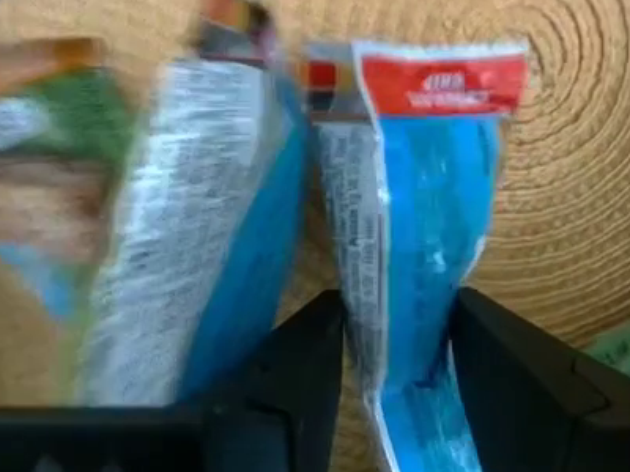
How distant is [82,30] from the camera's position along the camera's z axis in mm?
108

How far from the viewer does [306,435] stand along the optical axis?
67 millimetres

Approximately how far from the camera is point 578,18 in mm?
109

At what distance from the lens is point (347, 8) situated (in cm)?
11.1

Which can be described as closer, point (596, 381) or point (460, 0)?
point (596, 381)

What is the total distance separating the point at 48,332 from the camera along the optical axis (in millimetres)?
120

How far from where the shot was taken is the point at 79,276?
0.340 feet

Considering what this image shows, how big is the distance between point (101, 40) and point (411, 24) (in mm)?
67

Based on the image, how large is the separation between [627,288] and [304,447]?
0.100 meters

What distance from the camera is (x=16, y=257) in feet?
0.338

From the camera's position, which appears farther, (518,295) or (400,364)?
(518,295)

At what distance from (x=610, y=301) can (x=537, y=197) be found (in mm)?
35

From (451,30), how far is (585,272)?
68mm

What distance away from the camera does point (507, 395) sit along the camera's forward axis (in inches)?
2.94

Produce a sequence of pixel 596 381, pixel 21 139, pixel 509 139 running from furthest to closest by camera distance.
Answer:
1. pixel 509 139
2. pixel 21 139
3. pixel 596 381

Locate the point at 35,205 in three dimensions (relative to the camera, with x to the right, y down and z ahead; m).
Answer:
(-0.049, -0.006, 0.094)

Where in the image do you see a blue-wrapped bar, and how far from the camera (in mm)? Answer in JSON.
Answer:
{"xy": [408, 236], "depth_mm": 92}

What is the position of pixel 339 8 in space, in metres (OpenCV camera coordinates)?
(0.006, -0.050, 0.111)
